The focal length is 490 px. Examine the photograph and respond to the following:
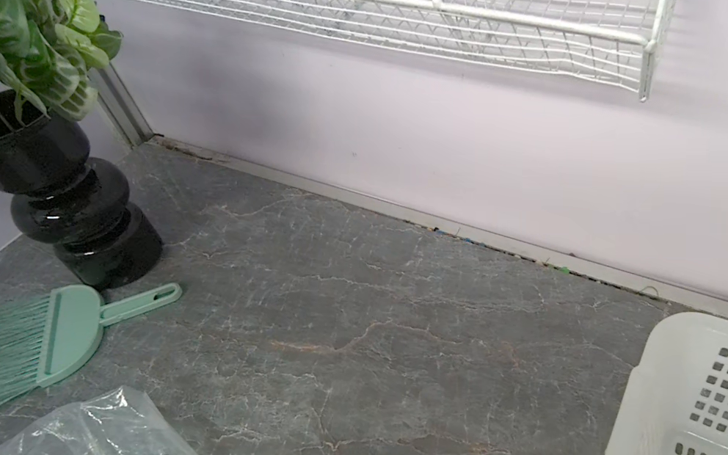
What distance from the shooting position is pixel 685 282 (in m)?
0.438

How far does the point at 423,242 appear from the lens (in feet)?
1.875

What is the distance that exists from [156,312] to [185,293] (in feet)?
0.107

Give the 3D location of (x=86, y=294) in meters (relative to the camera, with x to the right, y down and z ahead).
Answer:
(-0.292, 0.074, 0.618)

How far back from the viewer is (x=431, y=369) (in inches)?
17.89

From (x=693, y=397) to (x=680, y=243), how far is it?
5.95 inches

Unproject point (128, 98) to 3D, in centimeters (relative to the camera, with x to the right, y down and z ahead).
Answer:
(-32.3, -16.5, 83.3)

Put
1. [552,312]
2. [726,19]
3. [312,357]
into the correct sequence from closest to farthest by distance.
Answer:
[726,19], [552,312], [312,357]

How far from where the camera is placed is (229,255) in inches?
24.64

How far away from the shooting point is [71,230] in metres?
0.580

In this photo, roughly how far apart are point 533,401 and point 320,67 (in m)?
0.398

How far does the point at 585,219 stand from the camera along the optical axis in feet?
1.560

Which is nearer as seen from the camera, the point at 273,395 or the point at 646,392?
the point at 646,392

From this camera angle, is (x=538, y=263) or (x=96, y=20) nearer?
(x=96, y=20)

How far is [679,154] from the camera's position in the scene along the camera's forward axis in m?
0.378

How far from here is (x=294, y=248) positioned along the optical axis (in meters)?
0.610

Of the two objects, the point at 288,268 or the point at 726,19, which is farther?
the point at 288,268

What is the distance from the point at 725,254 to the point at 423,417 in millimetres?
312

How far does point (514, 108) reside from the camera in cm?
45.8

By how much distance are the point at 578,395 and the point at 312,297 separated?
0.293 metres

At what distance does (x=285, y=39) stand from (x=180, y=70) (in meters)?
0.206

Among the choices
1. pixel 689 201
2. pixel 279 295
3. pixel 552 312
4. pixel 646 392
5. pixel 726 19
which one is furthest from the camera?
pixel 279 295

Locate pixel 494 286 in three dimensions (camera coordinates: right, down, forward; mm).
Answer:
(139, 58, 503)
